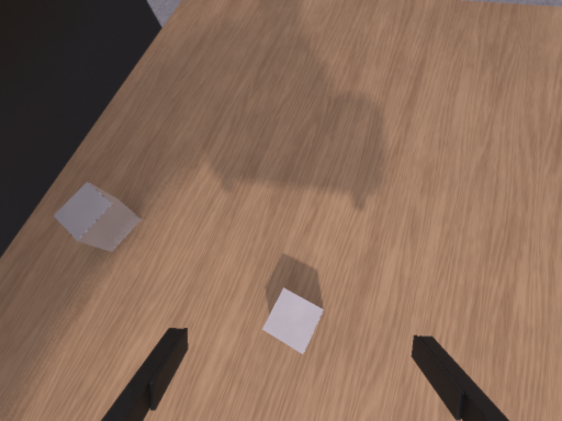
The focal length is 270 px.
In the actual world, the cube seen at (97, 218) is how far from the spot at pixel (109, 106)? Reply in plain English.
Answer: 0.218 m
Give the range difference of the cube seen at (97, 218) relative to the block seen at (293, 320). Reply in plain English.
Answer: Around 0.053 m deeper.
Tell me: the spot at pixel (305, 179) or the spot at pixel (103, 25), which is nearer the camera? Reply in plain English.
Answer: That would be the spot at pixel (305, 179).
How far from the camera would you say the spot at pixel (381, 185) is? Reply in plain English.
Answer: Roughly 0.286 m from the viewpoint.
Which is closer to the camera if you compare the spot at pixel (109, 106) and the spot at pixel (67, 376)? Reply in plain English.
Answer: The spot at pixel (67, 376) is in front.
